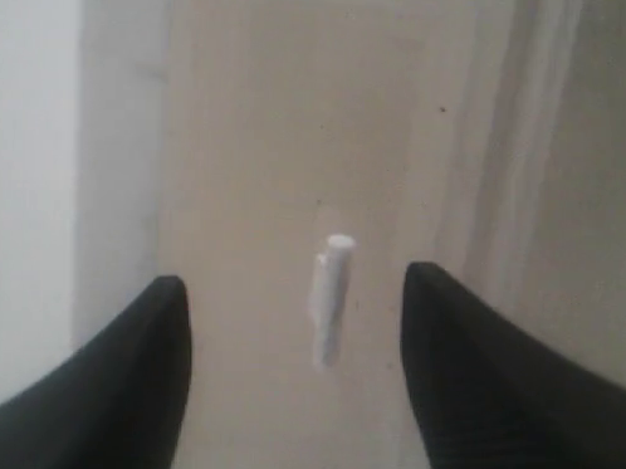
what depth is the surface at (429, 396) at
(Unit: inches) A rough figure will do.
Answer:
4
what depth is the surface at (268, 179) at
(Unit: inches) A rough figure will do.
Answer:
5
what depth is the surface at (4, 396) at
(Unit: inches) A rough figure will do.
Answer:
3
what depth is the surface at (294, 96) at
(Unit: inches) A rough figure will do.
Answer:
5
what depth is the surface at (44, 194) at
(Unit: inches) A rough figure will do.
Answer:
5
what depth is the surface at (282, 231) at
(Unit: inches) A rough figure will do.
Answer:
5
